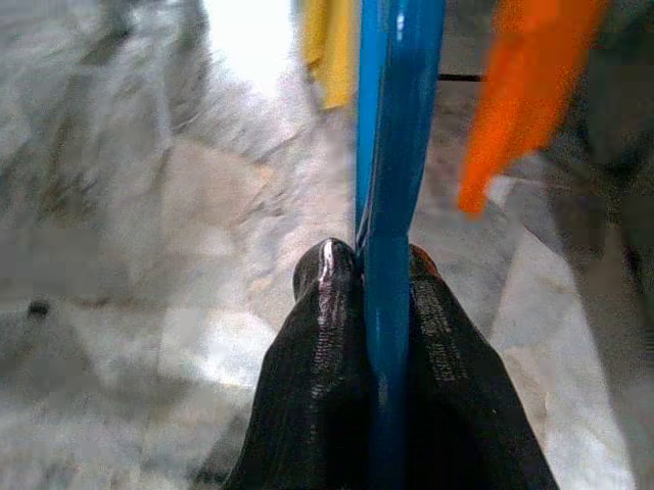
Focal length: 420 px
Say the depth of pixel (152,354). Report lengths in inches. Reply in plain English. The camera is 30.3 inches from pixel (152,354).
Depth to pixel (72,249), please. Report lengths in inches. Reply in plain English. It's about 34.7 inches away.
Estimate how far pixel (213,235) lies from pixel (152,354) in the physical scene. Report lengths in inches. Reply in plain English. I'd say 10.6 inches.
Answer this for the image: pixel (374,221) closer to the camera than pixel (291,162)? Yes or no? Yes
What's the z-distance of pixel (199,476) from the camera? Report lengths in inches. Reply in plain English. Looks like 25.9 inches.
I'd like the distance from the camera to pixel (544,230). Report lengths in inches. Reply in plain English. 34.7 inches.
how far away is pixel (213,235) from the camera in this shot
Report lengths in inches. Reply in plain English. It's 35.1 inches away.
